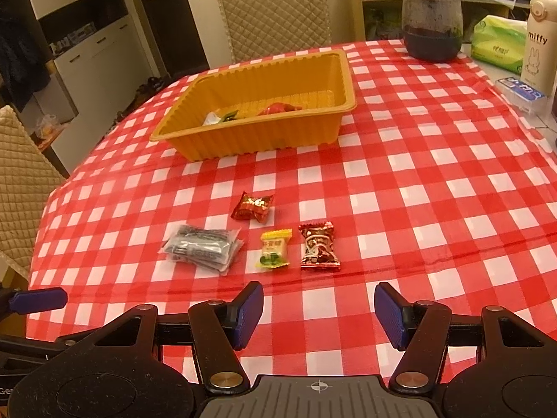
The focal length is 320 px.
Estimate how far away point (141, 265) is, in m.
0.316
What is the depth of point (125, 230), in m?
0.361
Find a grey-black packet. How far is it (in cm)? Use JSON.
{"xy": [202, 248], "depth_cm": 29.4}
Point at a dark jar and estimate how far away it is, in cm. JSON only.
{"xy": [432, 21], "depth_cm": 49.0}
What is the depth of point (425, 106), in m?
0.439
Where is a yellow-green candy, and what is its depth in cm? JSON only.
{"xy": [274, 249], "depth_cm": 29.5}
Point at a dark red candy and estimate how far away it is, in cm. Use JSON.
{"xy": [320, 246], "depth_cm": 28.4}
